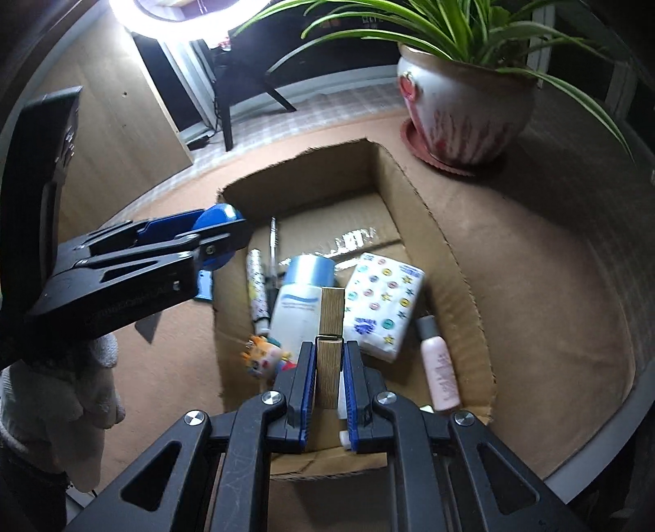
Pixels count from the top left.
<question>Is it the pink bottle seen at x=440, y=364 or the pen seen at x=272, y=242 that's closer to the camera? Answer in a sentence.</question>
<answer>Of the pen seen at x=272, y=242 and the pink bottle seen at x=440, y=364, the one nearer the lens is the pink bottle.</answer>
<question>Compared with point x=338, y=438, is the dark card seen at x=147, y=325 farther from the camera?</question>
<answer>Yes</answer>
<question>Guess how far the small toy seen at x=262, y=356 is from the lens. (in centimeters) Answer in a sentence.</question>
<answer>The estimated depth of the small toy seen at x=262, y=356 from the camera is 15.9 cm.</answer>
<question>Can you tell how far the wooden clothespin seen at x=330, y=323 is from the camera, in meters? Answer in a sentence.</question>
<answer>The wooden clothespin seen at x=330, y=323 sits 0.117 m from the camera.</answer>
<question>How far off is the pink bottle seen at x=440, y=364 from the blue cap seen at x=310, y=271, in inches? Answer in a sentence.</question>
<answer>Going straight from the blue cap seen at x=310, y=271 to the pink bottle seen at x=440, y=364 covers 4.8 in.</answer>
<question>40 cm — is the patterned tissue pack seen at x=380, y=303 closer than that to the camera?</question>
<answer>Yes</answer>
